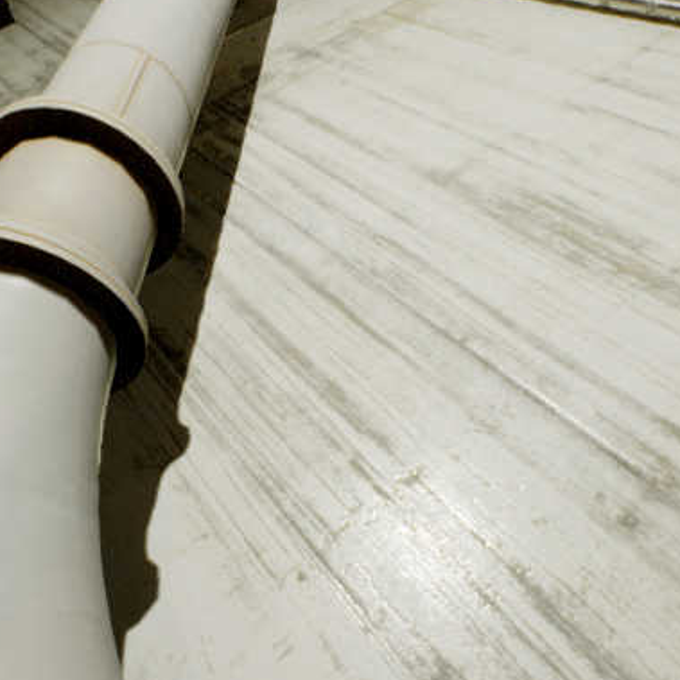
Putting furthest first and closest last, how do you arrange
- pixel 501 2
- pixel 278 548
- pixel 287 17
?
1. pixel 287 17
2. pixel 501 2
3. pixel 278 548

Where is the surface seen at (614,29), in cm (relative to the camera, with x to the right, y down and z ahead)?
(172, -198, 415)

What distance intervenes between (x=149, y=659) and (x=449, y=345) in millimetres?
1697

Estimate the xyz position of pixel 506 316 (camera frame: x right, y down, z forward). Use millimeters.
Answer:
(702, -91, 2648)

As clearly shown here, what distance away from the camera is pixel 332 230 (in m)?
3.14

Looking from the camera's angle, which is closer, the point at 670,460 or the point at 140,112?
the point at 140,112

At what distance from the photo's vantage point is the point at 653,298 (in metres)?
2.65

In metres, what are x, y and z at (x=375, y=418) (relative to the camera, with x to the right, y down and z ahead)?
(0.13, 0.33, 2.35)

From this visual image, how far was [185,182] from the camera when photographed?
3.58 m

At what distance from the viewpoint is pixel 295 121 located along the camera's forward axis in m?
3.90

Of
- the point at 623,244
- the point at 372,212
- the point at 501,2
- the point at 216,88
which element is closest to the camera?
the point at 623,244

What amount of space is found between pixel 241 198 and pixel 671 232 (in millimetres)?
2170

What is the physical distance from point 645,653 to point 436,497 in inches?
28.7

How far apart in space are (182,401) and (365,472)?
2.88 feet

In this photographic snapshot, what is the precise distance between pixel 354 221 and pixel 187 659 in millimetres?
2251

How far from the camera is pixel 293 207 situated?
3.30 meters

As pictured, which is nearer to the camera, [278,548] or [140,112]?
[140,112]

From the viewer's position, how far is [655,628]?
1.81 m

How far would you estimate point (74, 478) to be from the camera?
3.54ft

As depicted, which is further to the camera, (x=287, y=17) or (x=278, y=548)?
(x=287, y=17)

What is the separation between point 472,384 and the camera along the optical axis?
243 cm

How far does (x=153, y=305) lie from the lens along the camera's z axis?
289 centimetres

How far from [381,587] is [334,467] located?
0.48 m
